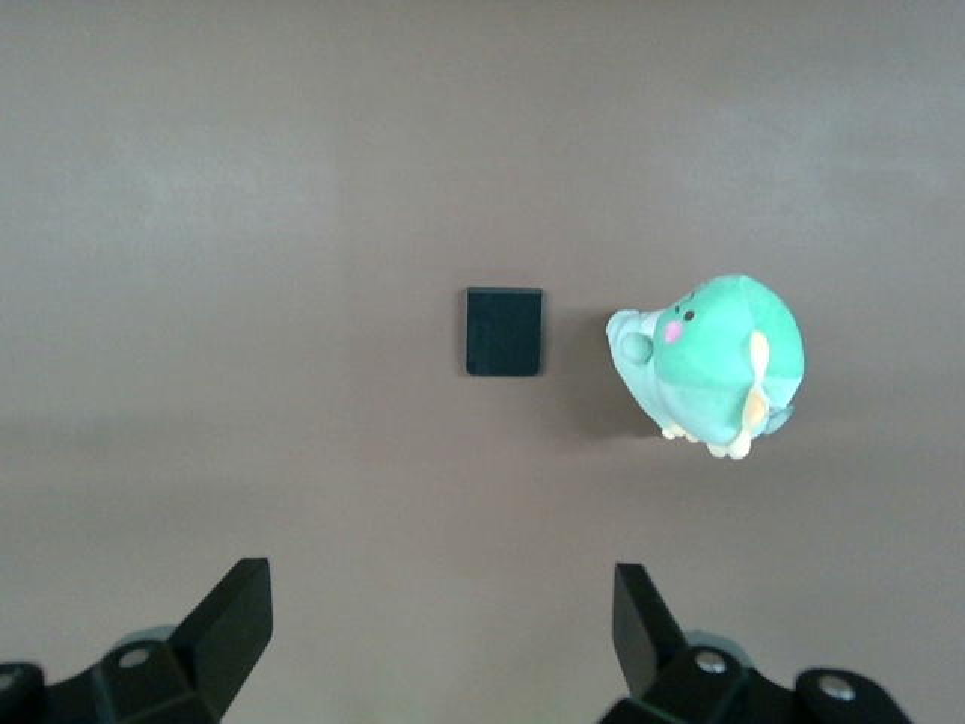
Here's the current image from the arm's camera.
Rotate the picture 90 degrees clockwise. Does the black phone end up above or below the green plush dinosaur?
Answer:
above
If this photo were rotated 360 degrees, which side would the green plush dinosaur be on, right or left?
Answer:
right
